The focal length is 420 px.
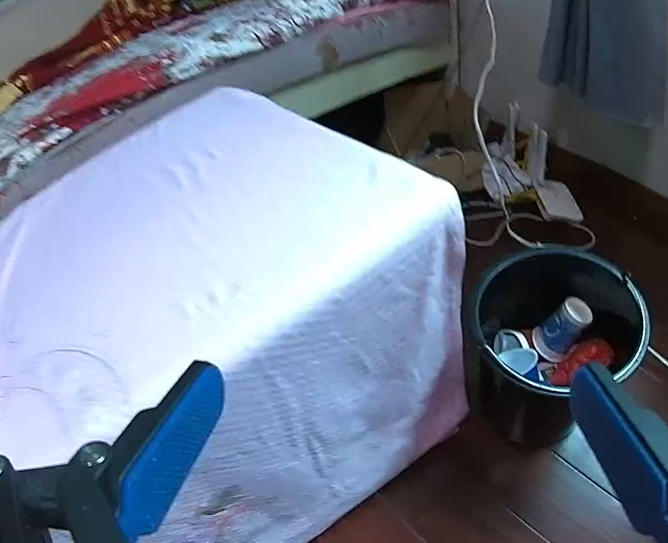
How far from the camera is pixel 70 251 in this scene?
42.5 cm

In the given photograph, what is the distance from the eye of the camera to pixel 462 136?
3.533 feet

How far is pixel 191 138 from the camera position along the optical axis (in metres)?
0.553

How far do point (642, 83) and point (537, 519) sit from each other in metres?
0.784

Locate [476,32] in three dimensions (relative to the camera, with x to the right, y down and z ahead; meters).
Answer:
(0.390, -0.685, 1.000)

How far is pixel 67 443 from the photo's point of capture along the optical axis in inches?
9.80

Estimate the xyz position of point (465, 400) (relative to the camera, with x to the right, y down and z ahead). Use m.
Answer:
(0.184, 0.189, 0.559)

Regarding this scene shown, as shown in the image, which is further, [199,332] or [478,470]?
[478,470]

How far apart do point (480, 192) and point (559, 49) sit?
433 mm

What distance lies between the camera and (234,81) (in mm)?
758

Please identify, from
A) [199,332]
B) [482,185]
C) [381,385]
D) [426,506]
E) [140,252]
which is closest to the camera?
[199,332]

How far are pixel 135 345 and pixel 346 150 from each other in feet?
0.934

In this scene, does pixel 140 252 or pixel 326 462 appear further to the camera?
pixel 326 462

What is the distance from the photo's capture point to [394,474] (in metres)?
0.563

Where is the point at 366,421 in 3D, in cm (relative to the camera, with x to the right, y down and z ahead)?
(3.4, 17.1, 45.3)

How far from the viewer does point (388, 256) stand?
33.3 centimetres

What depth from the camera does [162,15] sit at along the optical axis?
4.127 feet

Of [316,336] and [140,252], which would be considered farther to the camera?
[140,252]

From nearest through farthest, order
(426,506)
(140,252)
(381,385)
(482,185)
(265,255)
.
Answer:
(265,255), (140,252), (381,385), (426,506), (482,185)

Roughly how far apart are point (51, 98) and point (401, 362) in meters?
0.981

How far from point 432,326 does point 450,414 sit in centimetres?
21.1

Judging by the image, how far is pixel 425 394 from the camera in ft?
1.652

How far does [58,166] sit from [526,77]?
1142 millimetres
